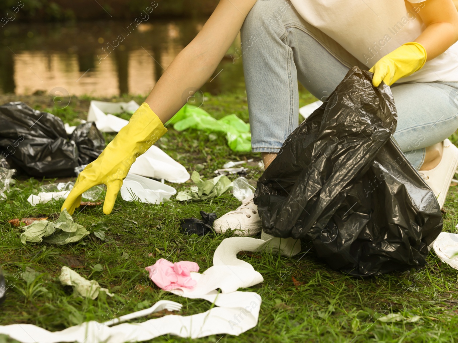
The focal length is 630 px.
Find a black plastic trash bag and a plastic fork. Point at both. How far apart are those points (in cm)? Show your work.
Black plastic trash bag: pixel (350, 185), depth: about 116.7 cm
Plastic fork: pixel (146, 311), depth: about 106.3 cm
Offset in the image plane: about 41.8 cm
Depth offset = 116.7 - 106.3 = 10.4 cm
Total distance = sqrt(offset in the image plane^2 + depth offset^2) = sqrt(41.8^2 + 10.4^2) = 43.1 cm
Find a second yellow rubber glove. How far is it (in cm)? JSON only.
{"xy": [118, 158], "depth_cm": 132.9}
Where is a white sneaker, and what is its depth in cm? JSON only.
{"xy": [442, 172], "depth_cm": 152.2}
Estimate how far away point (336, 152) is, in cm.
118.0
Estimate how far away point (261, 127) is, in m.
1.394
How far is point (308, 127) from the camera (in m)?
1.264
